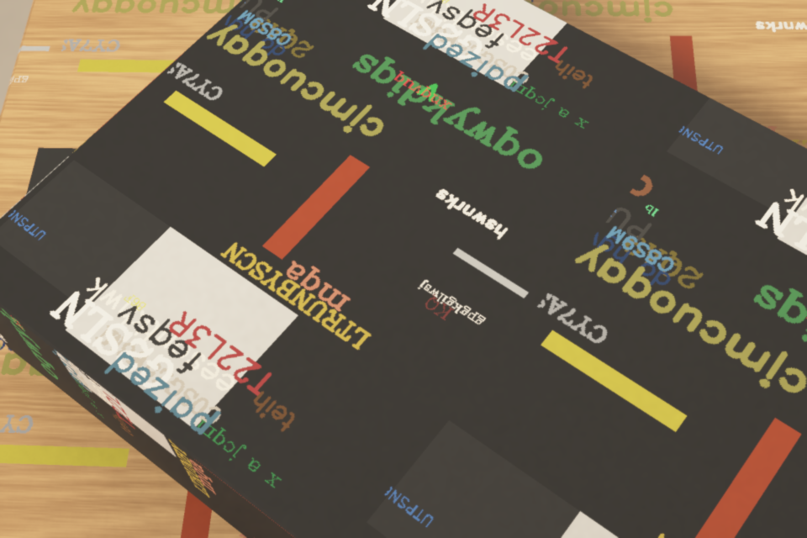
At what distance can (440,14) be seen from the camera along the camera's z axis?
40.0 centimetres

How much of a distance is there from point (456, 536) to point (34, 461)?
157 mm

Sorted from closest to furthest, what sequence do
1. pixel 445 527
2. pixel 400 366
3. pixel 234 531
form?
1. pixel 445 527
2. pixel 400 366
3. pixel 234 531

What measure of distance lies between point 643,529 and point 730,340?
0.206 feet

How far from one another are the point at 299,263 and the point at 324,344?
0.029m

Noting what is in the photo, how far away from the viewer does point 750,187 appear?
35.8 centimetres

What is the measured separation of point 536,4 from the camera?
477mm

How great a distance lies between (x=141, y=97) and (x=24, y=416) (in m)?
0.115

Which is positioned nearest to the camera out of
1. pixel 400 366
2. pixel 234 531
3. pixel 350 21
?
pixel 400 366

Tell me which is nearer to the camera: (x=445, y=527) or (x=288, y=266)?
(x=445, y=527)

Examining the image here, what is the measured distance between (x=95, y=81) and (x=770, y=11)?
0.275 meters

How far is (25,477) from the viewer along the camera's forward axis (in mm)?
380

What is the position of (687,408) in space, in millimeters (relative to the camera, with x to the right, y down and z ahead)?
(79, 39, 321)

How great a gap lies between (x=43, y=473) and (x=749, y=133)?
0.836 ft

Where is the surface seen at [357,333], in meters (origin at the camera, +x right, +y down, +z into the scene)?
(-0.013, 0.019, 0.338)

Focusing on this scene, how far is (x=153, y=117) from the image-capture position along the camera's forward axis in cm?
38.2

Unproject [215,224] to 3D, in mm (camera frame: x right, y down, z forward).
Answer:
(-58, -14, 359)

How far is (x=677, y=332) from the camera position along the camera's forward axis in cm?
33.3

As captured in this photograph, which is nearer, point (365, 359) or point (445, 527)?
point (445, 527)

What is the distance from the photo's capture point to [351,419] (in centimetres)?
32.4

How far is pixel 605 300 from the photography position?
0.340 m

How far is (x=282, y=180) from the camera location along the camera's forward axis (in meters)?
0.367
